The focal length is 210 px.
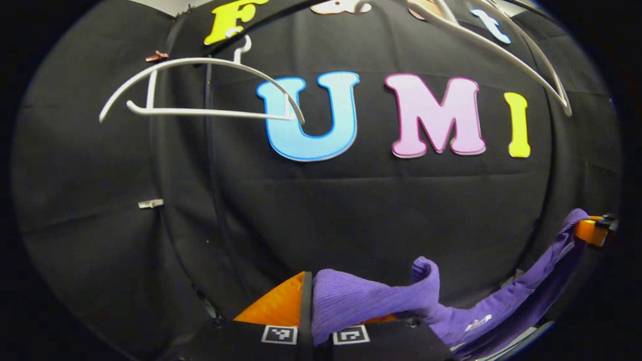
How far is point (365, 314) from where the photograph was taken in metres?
0.085

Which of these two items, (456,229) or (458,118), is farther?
(456,229)

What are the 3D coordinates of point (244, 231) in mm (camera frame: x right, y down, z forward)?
(-267, 206, 663)

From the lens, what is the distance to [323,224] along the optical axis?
0.625 m

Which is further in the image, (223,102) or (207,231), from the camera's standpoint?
(207,231)

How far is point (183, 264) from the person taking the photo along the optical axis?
0.697 m

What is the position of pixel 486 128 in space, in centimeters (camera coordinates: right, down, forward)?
(57.9, -19.9, 52.1)

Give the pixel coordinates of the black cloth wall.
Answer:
(354, 210)

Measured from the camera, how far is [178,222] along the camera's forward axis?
68.1 centimetres

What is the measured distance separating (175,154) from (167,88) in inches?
13.07

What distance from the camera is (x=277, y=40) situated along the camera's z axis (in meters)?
0.544

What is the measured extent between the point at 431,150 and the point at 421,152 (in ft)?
0.123

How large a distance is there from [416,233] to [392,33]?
31.05 inches

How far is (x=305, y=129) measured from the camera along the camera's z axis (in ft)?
1.914

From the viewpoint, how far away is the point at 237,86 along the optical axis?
1.904 feet

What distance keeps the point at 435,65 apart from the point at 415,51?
0.084m

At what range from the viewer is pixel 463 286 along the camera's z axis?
645 mm

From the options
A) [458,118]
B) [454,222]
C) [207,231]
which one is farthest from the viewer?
[207,231]
